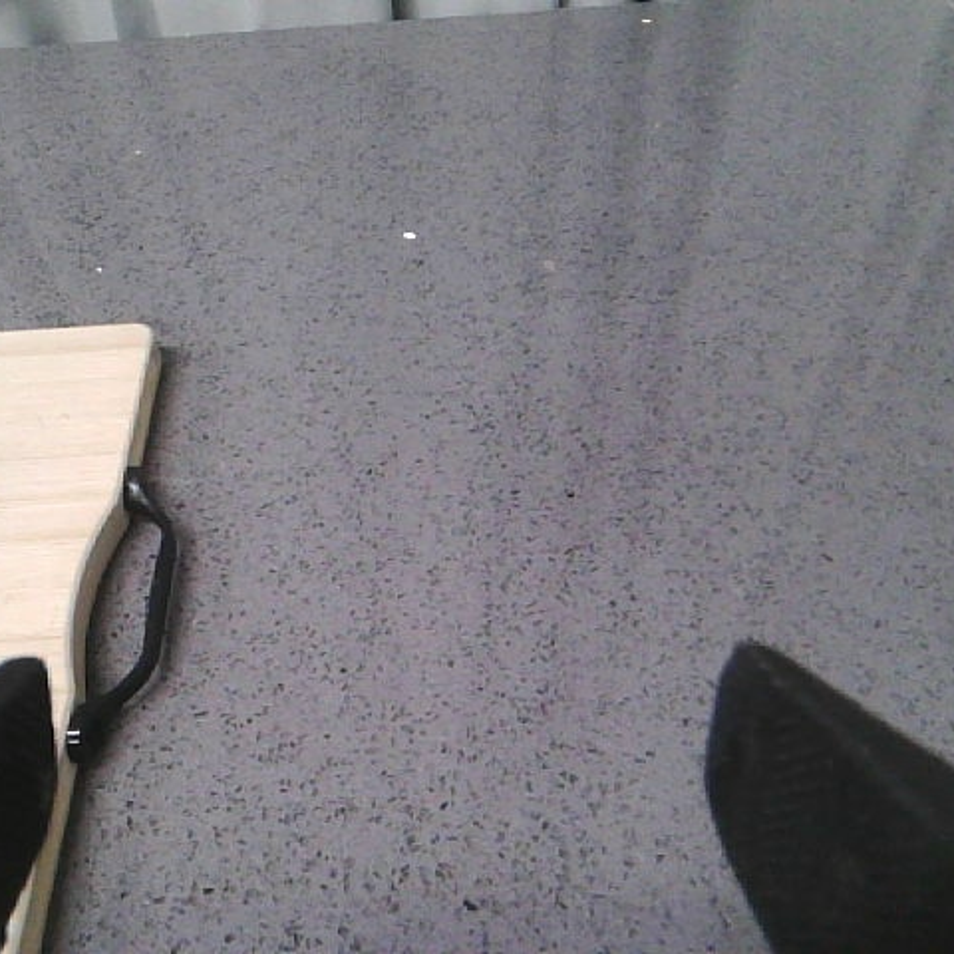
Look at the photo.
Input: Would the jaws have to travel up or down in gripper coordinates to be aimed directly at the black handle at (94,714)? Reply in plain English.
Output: To aim directly at the black handle at (94,714), the end effector must shift, in its own frame, down.
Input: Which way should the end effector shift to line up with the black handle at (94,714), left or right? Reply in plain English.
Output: With the gripper as reference, the black handle at (94,714) sits to the left.
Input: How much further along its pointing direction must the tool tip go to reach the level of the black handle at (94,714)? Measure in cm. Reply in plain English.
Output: In the pointing direction, the distance still to close between the jaws and the black handle at (94,714) is 15.5 cm.
